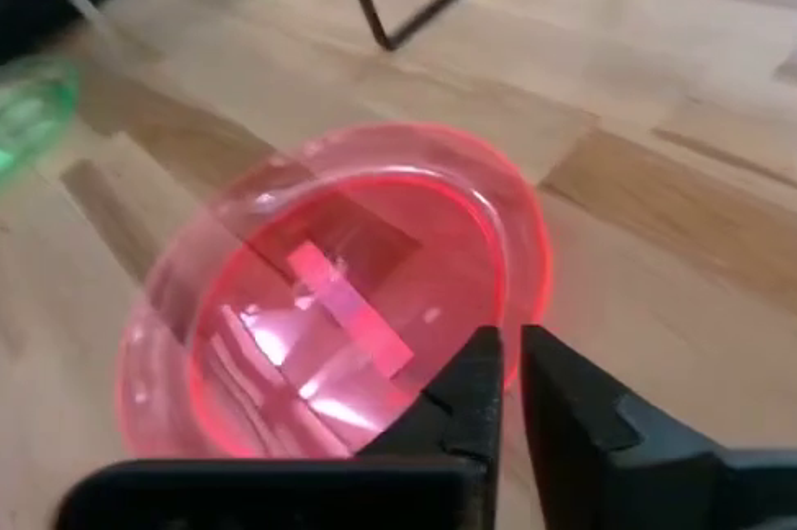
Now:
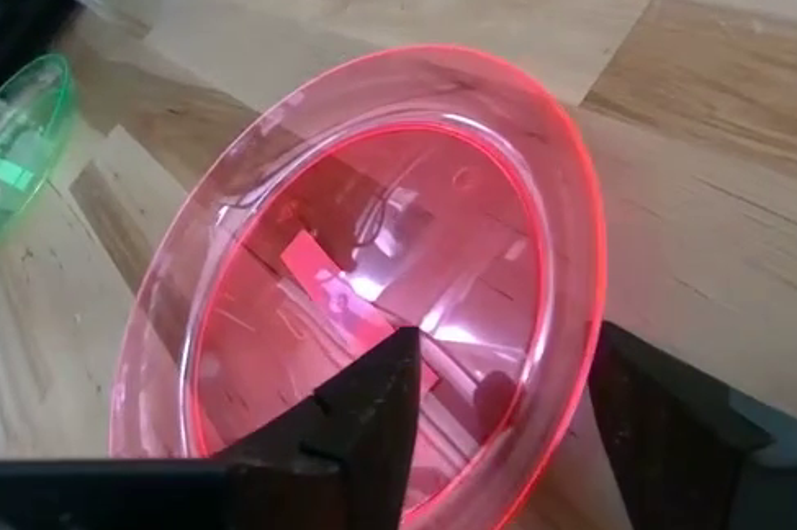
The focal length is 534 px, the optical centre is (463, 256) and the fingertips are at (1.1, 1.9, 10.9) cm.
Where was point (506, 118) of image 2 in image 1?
[488, 189]
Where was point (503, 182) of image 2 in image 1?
[478, 230]
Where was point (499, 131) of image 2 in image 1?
[482, 196]
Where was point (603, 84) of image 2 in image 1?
[554, 176]
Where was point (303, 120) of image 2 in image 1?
[319, 162]
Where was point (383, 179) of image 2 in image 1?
[382, 214]
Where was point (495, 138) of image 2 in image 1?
[477, 200]
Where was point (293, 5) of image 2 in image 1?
[312, 70]
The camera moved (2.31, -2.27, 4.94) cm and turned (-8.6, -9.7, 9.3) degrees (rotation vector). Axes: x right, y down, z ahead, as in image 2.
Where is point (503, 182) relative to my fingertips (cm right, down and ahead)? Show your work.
Same point in image 1: (478, 230)
Lens distortion: small
Corrected for the turn = (478, 230) rotated by (8.6, 9.7, -9.3) degrees = (559, 138)
Shift in x = 559 - 503 = 56 px
Pixels from centre = 559 - 463 = 96 px
Depth = (focal length * move right - pixels from centre * move ahead) / shift = (534 * 2.31 - 96 * 4.94) / 56 = (1233.54 - 474.24) / 56 = 759.3 / 56 = 13.6 cm
Right of the camera = (x - centre x) * depth / focal length = (503 - 463) * 13.6 / 534 = 1.0 cm
Down from the camera = (y - centre y) * depth / focal length = (182 - 256) * 13.6 / 534 = -1.9 cm
From the fingertips = (right, down, depth) - fingertips = (1.0, -1.9, 13.6) - (1.1, 1.9, 10.9) = (-0.1, -3.8, 2.7) cm
Between the fingers? no
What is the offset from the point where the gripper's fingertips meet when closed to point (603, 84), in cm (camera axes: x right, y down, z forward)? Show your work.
Same point in image 1: (554, 176)
Lens distortion: small
Corrected for the turn = (554, 176) rotated by (8.6, 9.7, -9.3) degrees = (633, 63)
Shift in x = 633 - 603 = 30 px
Pixels from centre = 633 - 463 = 170 px
Depth = (focal length * move right - pixels from centre * move ahead) / shift = (534 * 2.31 - 170 * 4.94) / 30 = (1233.54 - 839.8) / 30 = 393.74 / 30 = 13.1 cm
Right of the camera = (x - centre x) * depth / focal length = (603 - 463) * 13.1 / 534 = 3.4 cm
Down from the camera = (y - centre y) * depth / focal length = (84 - 256) * 13.1 / 534 = -4.2 cm
From the fingertips = (right, down, depth) - fingertips = (3.4, -4.2, 13.1) - (1.1, 1.9, 10.9) = (2.3, -6.1, 2.2) cm
Between the fingers? no
